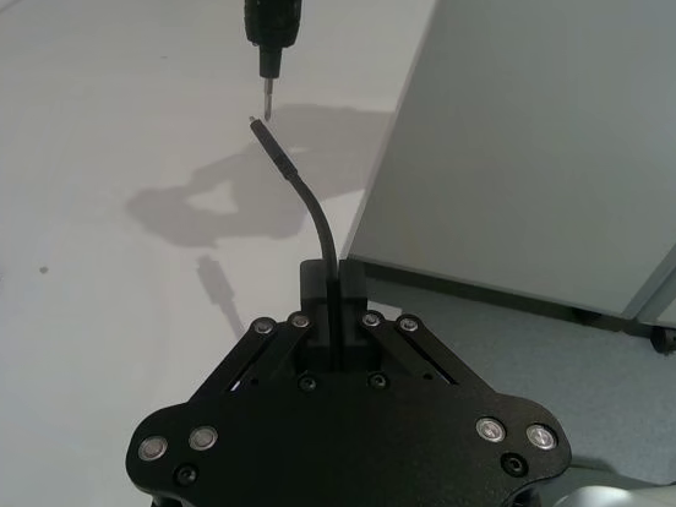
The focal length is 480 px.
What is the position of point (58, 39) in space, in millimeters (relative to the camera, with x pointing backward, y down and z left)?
(-510, -236, 309)

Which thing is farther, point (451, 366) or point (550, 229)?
point (550, 229)

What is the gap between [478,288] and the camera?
1.332 m

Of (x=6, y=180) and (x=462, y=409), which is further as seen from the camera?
(x=6, y=180)

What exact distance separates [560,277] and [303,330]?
1.145 m

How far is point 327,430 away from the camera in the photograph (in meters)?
0.107

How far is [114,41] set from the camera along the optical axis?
506 millimetres

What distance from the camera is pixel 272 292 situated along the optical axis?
0.284m

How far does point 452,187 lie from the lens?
106.0cm

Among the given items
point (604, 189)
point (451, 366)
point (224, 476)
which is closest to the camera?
point (224, 476)

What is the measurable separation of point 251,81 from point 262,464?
404 millimetres

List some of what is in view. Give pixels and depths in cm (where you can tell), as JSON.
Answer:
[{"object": "grey panel", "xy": [562, 132], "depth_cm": 92.0}, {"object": "cable", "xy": [314, 208]}]

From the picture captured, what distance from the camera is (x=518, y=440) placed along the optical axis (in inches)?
4.18

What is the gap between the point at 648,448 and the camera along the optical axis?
3.513 feet

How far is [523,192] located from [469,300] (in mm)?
387

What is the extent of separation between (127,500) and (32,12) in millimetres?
603

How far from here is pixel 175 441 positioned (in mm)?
105

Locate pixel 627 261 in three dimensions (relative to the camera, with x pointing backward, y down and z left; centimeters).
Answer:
(-108.6, 1.7, -63.9)
